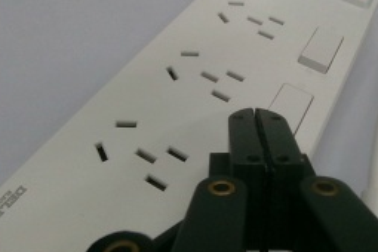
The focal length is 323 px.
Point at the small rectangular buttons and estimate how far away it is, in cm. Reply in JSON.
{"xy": [291, 104], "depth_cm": 13.1}
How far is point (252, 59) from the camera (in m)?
0.145
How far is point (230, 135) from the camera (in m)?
0.090
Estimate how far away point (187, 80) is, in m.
0.136
